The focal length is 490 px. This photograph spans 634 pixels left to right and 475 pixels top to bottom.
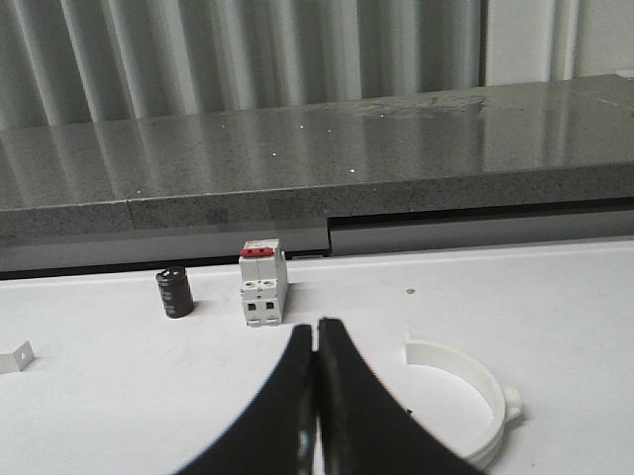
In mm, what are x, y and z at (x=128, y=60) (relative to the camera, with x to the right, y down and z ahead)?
(-390, -348, 1034)

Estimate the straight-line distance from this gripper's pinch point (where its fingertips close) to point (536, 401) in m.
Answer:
0.301

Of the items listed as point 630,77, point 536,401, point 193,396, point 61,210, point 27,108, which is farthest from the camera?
point 27,108

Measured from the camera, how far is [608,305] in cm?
45.1

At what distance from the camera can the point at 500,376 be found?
0.381 meters

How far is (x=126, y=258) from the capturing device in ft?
2.011

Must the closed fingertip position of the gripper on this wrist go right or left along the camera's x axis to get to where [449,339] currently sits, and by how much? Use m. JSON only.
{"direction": "right", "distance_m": 0.116}

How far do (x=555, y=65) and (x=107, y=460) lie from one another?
1035mm

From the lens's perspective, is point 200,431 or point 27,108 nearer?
point 200,431

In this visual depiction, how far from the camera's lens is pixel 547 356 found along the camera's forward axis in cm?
39.7

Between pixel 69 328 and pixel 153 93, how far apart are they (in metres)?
0.697

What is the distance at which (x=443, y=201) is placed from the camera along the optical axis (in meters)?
0.544

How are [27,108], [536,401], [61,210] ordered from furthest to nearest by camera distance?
[27,108]
[61,210]
[536,401]

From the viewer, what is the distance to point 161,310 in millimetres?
523

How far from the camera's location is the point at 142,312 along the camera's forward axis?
52.5 cm

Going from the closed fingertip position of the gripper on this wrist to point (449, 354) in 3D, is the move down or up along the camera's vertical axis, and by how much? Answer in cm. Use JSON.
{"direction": "down", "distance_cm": 6.9}

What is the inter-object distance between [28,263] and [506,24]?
0.931 metres

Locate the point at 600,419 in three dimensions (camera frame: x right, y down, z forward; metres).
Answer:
(0.195, 0.131, 0.334)

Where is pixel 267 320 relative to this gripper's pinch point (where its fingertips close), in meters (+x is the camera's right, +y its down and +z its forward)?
(-0.047, 0.059, 0.357)

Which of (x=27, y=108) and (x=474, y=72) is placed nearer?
(x=474, y=72)

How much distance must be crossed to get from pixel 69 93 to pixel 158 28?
0.254m

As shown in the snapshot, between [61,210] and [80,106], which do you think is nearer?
[61,210]

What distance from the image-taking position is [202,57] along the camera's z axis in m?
1.037

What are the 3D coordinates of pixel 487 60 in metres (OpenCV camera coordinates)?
(0.354, -0.336, 1.000)

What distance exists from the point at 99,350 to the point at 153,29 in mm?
779

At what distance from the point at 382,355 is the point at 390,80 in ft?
2.475

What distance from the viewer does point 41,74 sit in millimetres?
1049
